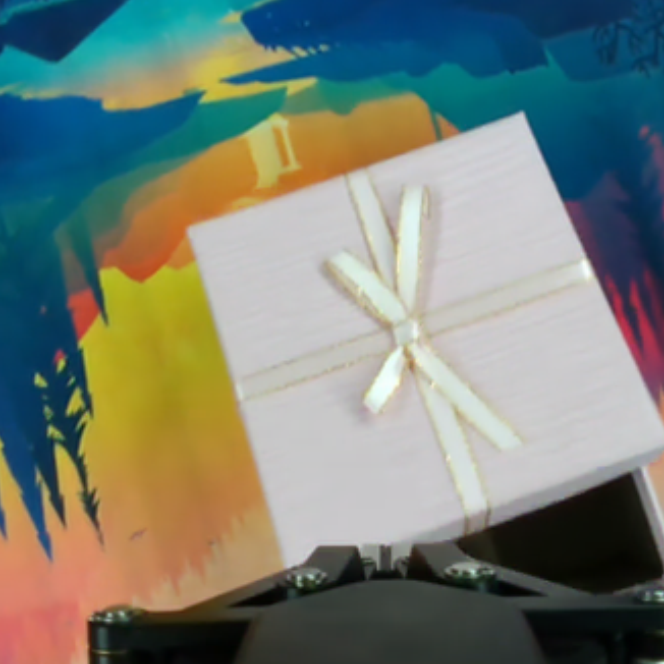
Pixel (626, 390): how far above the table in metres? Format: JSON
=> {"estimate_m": 0.09}
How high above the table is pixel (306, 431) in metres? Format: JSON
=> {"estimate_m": 0.08}
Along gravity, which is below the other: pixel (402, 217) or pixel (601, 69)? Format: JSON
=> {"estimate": "pixel (601, 69)"}
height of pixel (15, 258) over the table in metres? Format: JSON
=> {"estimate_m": 0.00}
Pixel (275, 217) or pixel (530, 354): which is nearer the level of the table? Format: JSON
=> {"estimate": "pixel (275, 217)"}
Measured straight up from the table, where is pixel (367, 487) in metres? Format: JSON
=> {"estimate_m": 0.09}
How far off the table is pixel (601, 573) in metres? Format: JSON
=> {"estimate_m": 0.02}
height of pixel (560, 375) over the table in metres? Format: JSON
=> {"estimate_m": 0.09}
